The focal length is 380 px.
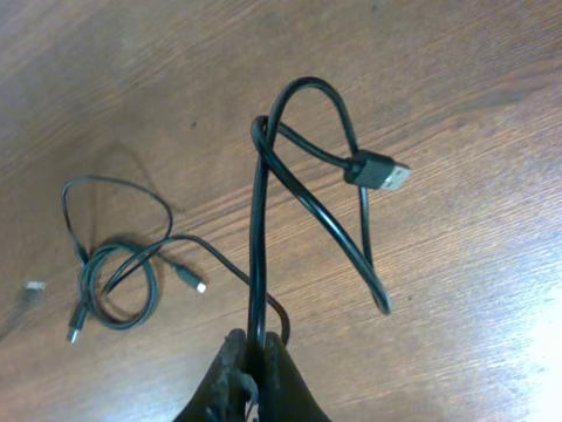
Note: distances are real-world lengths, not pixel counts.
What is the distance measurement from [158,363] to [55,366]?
132mm

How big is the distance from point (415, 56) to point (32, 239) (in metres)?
0.430

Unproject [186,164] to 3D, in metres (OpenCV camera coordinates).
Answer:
(-0.092, -0.045, 0.364)

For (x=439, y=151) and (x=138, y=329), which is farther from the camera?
(x=138, y=329)

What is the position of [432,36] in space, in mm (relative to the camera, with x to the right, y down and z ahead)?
(121, -139, 311)

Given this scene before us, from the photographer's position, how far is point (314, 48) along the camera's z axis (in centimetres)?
33.3

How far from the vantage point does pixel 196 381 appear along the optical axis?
1.193ft

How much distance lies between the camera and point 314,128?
33.4 cm

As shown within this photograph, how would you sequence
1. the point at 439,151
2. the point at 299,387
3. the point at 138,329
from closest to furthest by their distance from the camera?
the point at 299,387, the point at 439,151, the point at 138,329

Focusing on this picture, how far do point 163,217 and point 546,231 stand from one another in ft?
1.060

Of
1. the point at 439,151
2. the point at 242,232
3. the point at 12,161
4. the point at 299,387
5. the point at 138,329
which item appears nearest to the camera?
the point at 299,387

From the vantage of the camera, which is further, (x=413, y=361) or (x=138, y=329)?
(x=138, y=329)

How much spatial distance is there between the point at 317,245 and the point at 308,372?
0.112 m

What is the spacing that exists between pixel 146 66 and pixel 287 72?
0.479 ft

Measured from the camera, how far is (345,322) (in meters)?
0.329

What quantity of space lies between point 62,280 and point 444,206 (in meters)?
0.388

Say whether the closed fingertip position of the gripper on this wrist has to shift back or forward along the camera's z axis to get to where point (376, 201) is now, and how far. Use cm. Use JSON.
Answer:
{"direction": "forward", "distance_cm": 22.7}

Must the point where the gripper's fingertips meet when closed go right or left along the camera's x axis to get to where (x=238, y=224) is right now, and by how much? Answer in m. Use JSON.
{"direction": "left", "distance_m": 0.034}

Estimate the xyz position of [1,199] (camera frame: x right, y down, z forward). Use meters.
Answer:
(-0.325, -0.013, 0.420)

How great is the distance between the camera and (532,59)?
11.60 inches

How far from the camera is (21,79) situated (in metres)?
0.413

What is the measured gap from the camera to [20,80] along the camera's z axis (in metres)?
0.413

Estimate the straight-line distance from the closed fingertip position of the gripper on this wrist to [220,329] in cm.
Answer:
27.8

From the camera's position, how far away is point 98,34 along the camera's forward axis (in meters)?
0.387

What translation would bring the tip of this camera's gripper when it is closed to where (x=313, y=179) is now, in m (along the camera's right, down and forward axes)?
(0.034, -0.062, 0.240)

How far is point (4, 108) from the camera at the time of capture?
419mm

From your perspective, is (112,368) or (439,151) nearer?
(439,151)
